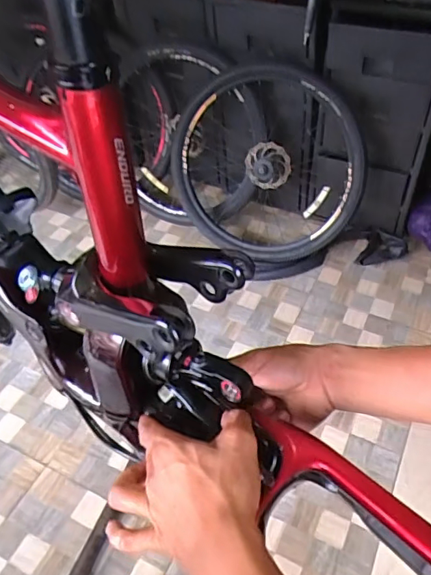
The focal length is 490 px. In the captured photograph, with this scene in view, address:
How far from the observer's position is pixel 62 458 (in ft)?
4.279

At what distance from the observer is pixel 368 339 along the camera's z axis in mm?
1522

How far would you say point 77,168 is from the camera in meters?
0.351

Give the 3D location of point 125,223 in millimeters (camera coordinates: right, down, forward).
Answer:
(-69, -50, 385)

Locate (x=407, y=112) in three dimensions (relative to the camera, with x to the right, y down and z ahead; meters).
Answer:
(0.567, -0.517, 1.393)

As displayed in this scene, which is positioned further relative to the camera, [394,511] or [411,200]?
[411,200]

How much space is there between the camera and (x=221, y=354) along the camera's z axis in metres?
1.497

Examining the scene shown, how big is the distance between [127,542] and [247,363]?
0.578ft

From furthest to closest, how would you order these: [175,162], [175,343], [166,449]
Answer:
[175,162]
[166,449]
[175,343]

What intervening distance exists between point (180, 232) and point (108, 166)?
1.540 metres

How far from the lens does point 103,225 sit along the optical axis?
1.250 ft

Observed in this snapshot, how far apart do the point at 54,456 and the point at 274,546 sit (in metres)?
0.582

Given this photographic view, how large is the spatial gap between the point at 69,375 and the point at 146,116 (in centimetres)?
142.6

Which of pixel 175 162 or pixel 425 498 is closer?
pixel 425 498

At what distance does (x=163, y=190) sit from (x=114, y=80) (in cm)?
157.1

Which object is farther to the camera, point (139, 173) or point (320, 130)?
point (139, 173)

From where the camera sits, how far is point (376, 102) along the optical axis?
1394 millimetres

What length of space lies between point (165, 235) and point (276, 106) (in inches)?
25.42

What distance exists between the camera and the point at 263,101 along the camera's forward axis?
152.5cm

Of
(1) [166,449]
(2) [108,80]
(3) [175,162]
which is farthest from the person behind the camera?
(3) [175,162]

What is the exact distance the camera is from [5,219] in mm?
553

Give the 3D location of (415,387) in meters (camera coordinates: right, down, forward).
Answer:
(0.169, 0.084, 0.417)

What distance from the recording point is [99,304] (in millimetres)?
387
